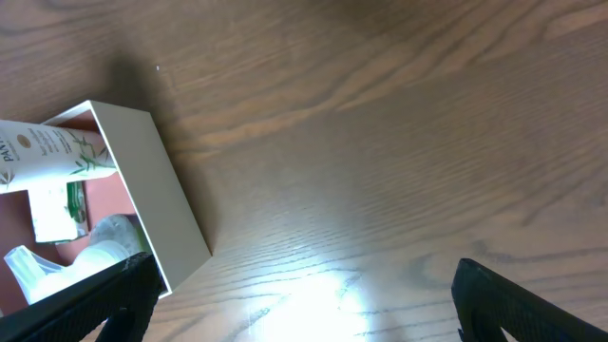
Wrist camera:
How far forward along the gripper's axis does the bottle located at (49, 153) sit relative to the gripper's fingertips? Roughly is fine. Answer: 0.16 meters
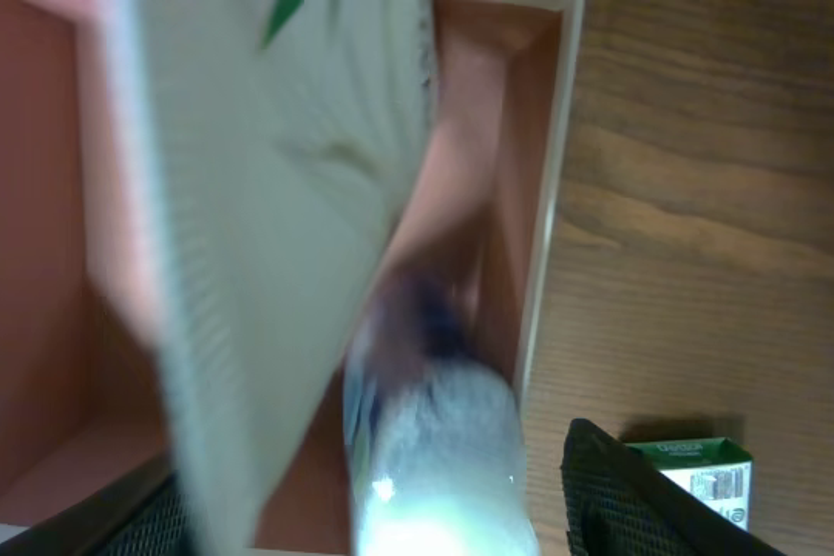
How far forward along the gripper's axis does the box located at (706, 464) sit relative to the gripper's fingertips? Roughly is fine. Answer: 0.10 meters
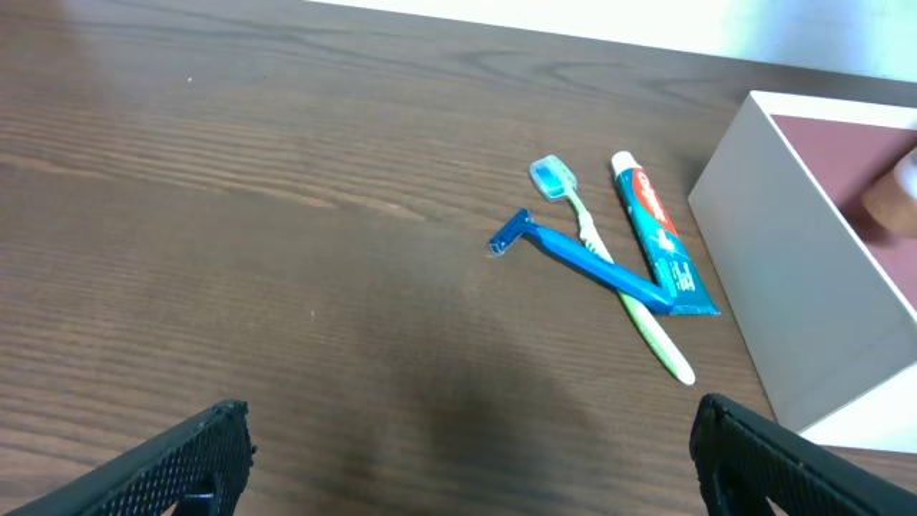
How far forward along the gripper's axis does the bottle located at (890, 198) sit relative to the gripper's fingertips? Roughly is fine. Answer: 0.22 meters
